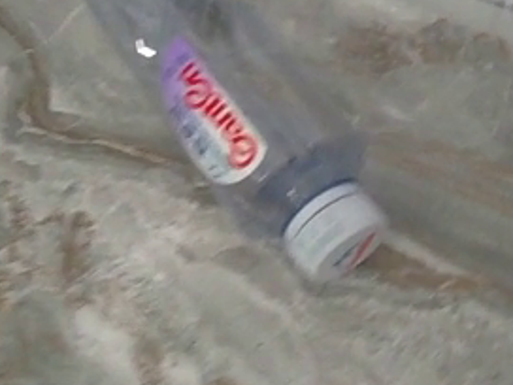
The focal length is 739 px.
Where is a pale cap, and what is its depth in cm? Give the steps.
Position in the image: (334, 231)
Endpoints: (297, 265), (373, 200)
Span in pixels = sqrt((373 - 297)^2 + (265 - 200)^2) = 100 px
Actual span ≈ 3.3 cm
Distance from the camera = focal length * actual span / span in pixels = 739 * 3.3 / 100 = 24.4 cm
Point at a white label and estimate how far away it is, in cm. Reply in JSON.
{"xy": [212, 114], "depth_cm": 25.6}
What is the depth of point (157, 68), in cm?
29.6
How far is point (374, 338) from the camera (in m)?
0.26
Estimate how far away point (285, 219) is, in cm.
24.6
